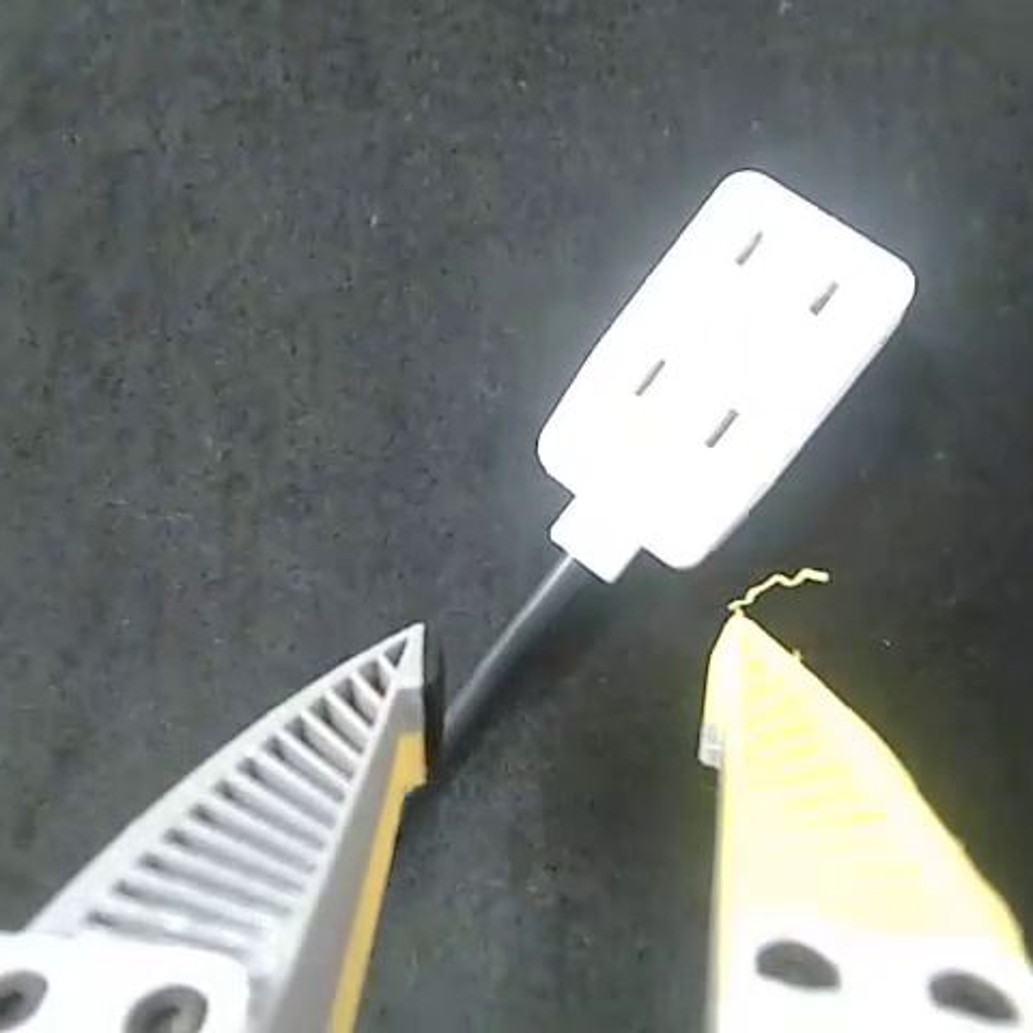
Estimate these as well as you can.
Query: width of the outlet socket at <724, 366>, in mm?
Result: Around 30 millimetres
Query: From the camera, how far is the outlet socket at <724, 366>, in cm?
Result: Around 13 centimetres
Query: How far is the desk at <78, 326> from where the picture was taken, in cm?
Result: Around 17 centimetres
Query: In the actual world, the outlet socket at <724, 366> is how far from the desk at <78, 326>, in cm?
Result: Around 11 centimetres
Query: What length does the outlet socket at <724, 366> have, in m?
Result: Around 0.06 metres
